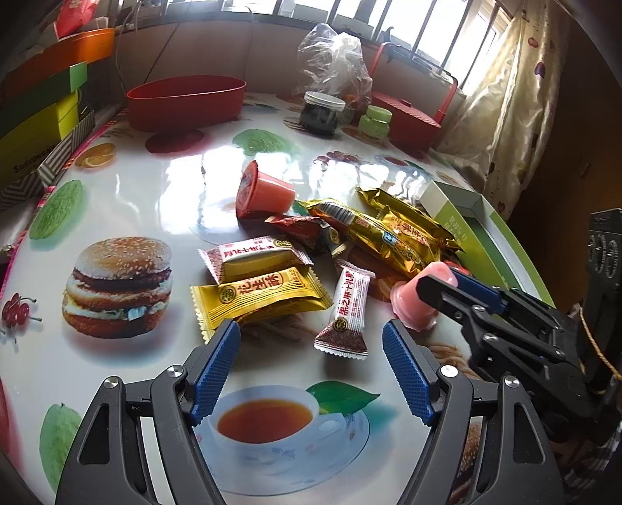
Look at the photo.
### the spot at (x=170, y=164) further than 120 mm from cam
Yep.

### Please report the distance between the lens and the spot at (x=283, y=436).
104 mm.

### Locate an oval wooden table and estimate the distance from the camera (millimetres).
Not found.

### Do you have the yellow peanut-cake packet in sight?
Yep.

